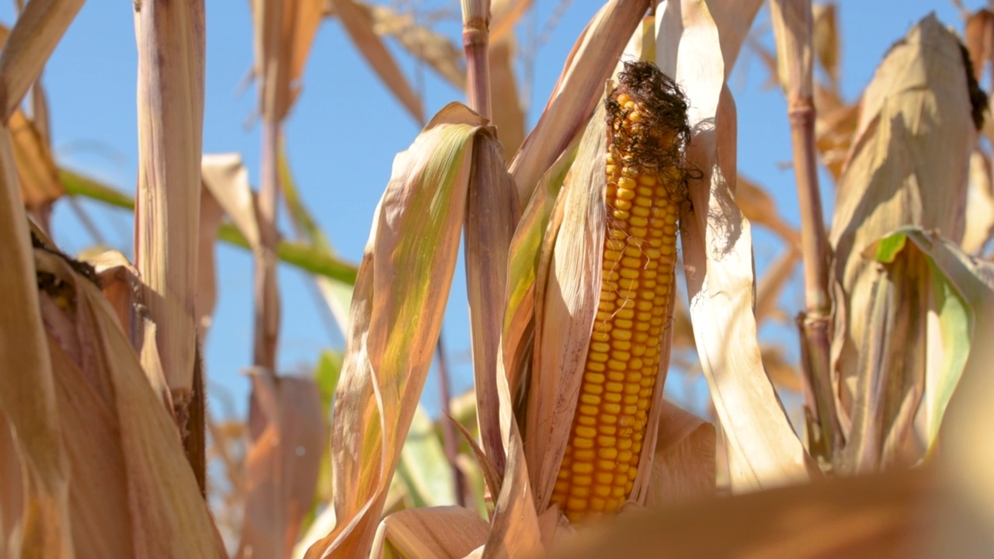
| dist the spot at pixel <524, 328> to the corn husk at pixel <882, 203> (inches) | 8.9 |
| true distance the spot at pixel <992, 277> to the papery husk at pixel <398, 318> (inches) | 9.3 |
| the corn husk at pixel <882, 203> depth value (inches) | 25.2 |
| measured depth of the spot at pixel <664, 259> (inches) | 19.1 |
| the spot at pixel <664, 259> / the spot at pixel <572, 185> distance (inches) | 1.6 |
| the papery husk at pixel <398, 318> z-depth (inches) | 18.8 |
| distance camera to the spot at pixel <992, 277> (inches) | 21.7 |
| the spot at pixel <572, 185> depth (inches) | 19.2 |
